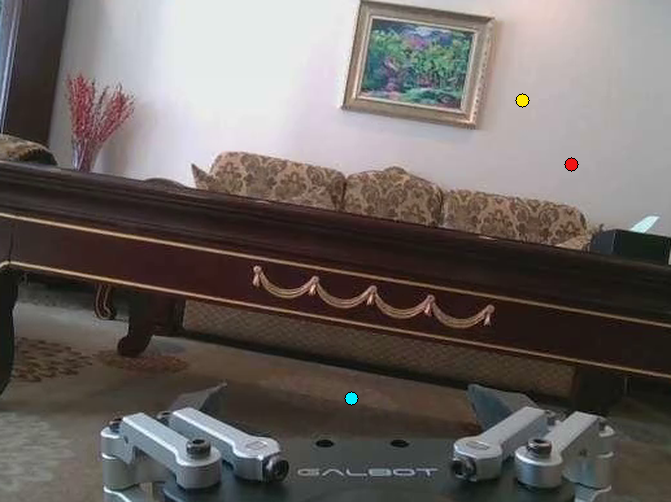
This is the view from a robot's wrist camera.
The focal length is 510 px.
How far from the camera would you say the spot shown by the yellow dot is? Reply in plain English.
Roughly 10.0 ft from the viewpoint.

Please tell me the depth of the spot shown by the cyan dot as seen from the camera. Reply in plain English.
5.3 ft.

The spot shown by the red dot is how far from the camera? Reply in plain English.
I'd say 9.8 ft.

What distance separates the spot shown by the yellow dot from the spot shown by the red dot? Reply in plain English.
Somewhere around 1.5 ft.

